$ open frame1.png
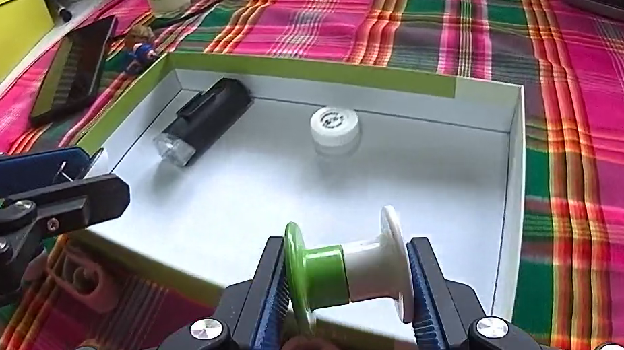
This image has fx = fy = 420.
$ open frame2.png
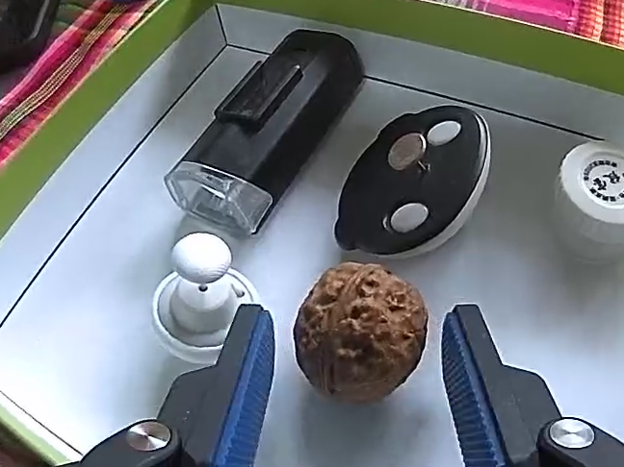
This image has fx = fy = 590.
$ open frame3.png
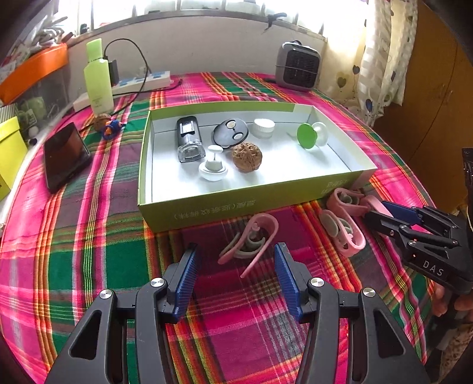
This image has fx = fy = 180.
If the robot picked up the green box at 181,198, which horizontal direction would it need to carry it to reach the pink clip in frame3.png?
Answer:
right
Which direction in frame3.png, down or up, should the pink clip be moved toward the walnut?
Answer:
up
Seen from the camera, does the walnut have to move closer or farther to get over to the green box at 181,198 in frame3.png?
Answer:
closer
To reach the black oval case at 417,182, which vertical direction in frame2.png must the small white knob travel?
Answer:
up
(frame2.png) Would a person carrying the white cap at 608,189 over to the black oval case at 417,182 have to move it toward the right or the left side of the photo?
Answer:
left
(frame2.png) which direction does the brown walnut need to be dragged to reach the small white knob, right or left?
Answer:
left
